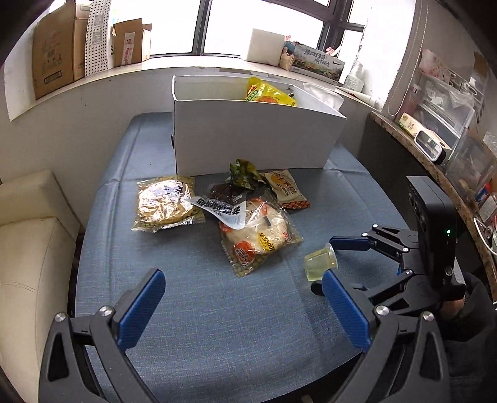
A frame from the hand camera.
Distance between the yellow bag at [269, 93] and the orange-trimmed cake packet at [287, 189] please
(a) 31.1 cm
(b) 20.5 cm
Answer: (b) 20.5 cm
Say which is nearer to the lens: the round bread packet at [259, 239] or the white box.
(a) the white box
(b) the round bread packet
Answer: (b) the round bread packet
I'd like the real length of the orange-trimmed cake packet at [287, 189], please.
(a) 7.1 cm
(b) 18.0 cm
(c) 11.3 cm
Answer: (a) 7.1 cm
